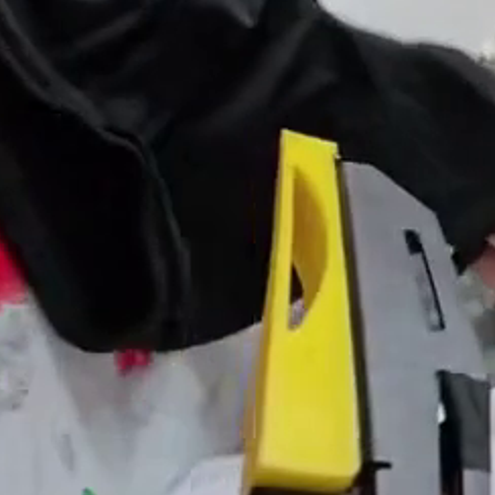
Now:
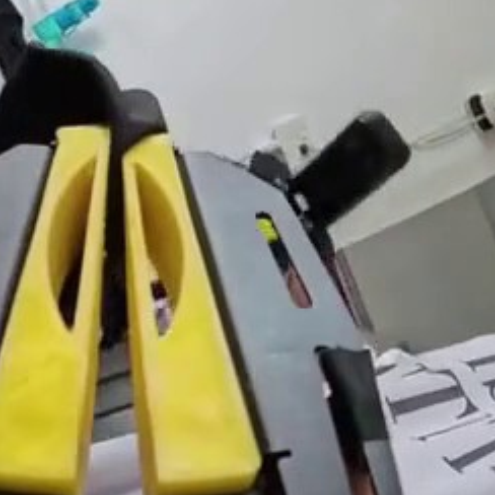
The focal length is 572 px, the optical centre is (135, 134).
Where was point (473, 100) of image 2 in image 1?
out of view
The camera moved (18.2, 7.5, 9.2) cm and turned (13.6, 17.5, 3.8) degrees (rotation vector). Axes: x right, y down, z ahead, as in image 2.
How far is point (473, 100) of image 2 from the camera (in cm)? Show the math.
Match in image 1: out of view, so can't triangulate
Depth ≈ 193.6 cm
